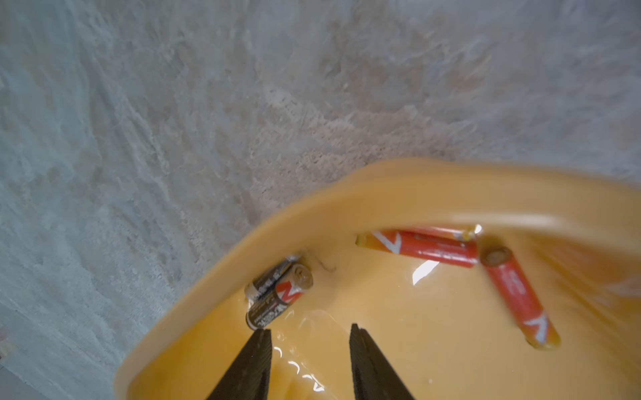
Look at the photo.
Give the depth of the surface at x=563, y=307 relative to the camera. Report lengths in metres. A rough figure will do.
0.08 metres

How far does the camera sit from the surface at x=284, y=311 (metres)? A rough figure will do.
0.13 metres

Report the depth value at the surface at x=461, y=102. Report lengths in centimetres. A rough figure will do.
7 centimetres

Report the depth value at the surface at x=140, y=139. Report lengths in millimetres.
105 millimetres

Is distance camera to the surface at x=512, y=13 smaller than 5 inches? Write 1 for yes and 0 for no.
1

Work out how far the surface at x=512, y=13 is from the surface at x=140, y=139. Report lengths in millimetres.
143 millimetres

